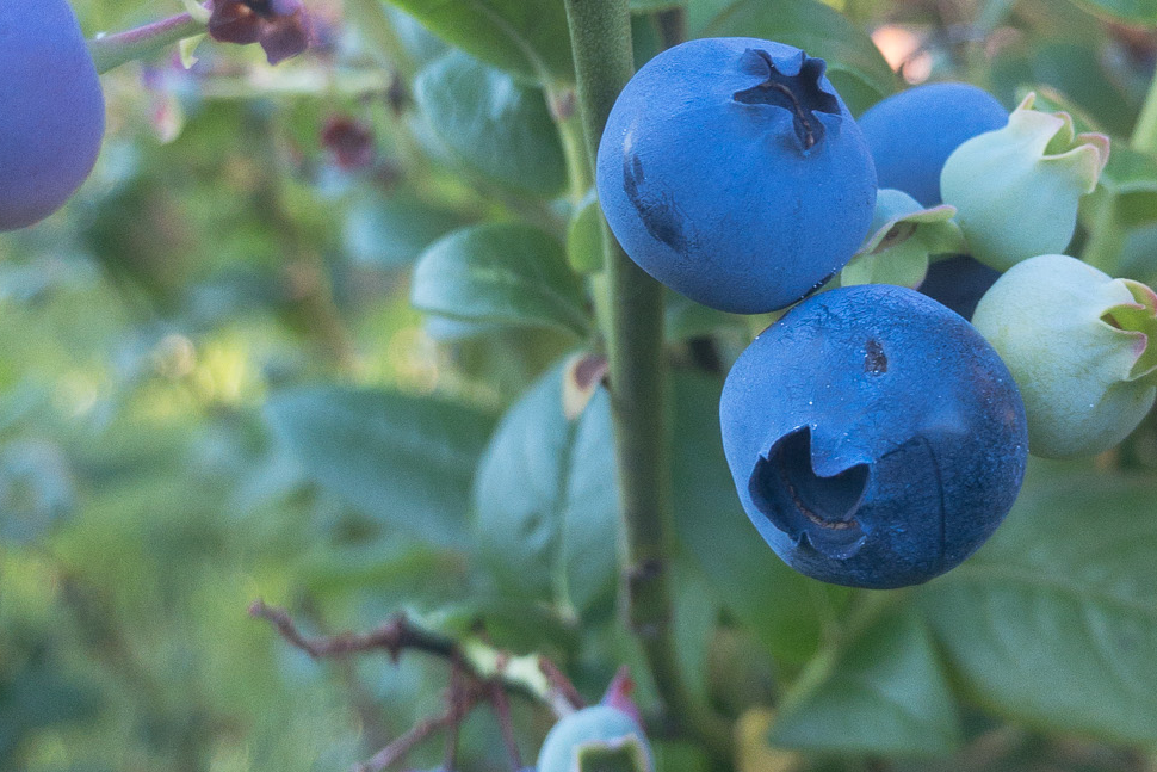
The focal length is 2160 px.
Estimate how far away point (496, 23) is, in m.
0.129
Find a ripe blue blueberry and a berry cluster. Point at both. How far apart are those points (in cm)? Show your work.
Ripe blue blueberry: pixel (872, 438), depth: about 9.8 cm
Berry cluster: pixel (872, 357), depth: about 10.0 cm
Difference across the image: about 0.3 cm
Depth difference = 10.0 - 9.8 = 0.2 cm
Total distance = sqrt(difference across the image^2 + depth difference^2) = sqrt(0.3^2 + 0.2^2) = 0.4 cm
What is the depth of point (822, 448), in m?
0.099
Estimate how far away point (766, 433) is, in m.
0.101
